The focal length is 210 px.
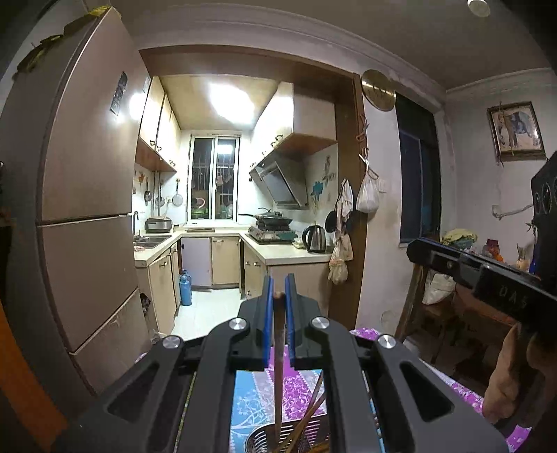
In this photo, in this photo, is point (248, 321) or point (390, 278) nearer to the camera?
point (248, 321)

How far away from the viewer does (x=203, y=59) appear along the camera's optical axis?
3.131 feet

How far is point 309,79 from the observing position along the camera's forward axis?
125.4 centimetres

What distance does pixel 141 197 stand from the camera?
7.510 ft

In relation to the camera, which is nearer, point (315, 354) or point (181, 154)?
point (315, 354)

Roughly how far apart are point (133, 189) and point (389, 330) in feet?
9.807

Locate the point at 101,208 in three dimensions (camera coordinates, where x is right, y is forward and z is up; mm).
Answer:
(-604, 538, 77)

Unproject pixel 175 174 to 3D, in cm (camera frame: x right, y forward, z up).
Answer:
(-155.1, 285.6, 84.0)

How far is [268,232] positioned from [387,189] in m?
1.126

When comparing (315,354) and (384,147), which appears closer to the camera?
(315,354)

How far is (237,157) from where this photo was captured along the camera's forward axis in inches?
126.60

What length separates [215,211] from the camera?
3245 millimetres

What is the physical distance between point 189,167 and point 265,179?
1317 mm

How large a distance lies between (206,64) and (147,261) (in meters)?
1.354

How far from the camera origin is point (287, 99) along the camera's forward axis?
1.472 meters

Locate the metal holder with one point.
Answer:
(257, 440)

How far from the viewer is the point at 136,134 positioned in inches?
29.16

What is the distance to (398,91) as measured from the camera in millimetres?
1428
